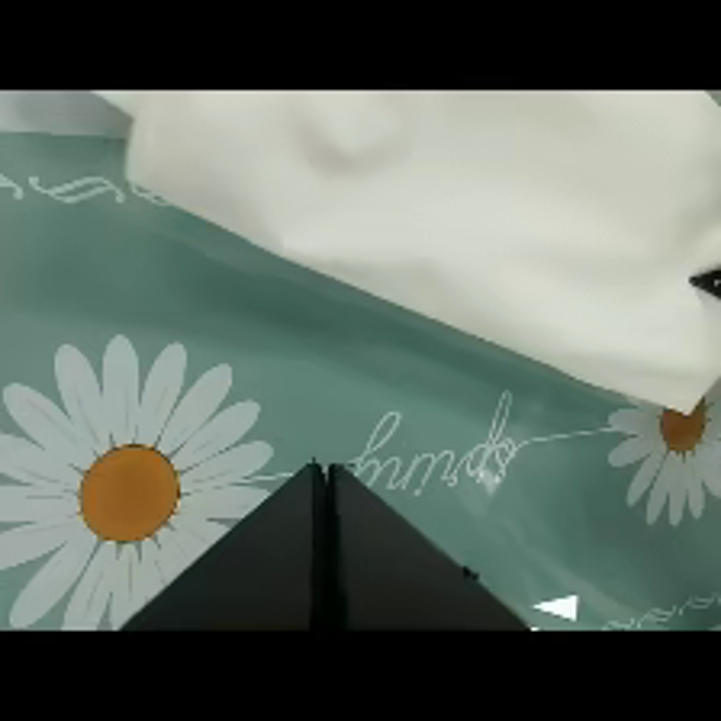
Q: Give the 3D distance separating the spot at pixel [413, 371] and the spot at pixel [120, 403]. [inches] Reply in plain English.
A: The spot at pixel [120, 403] lies at a distance from the spot at pixel [413, 371] of about 5.2 inches.
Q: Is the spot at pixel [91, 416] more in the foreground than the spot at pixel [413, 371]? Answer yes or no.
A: Yes.
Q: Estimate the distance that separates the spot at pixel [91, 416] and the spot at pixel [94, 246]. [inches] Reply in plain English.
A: The distance separating the spot at pixel [91, 416] and the spot at pixel [94, 246] is roughly 2.5 inches.
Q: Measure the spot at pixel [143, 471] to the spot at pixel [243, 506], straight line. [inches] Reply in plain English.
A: The actual distance between the spot at pixel [143, 471] and the spot at pixel [243, 506] is close to 1.7 inches.
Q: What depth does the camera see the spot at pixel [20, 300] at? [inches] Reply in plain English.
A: The spot at pixel [20, 300] sits 10.6 inches from the camera.
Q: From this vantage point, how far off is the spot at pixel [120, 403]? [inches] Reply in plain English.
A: The scene depth at the spot at pixel [120, 403] is 11.4 inches.
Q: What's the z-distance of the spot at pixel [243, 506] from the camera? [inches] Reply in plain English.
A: In camera coordinates, the spot at pixel [243, 506] has a depth of 12.4 inches.
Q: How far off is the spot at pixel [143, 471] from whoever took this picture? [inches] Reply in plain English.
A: The scene depth at the spot at pixel [143, 471] is 11.6 inches.
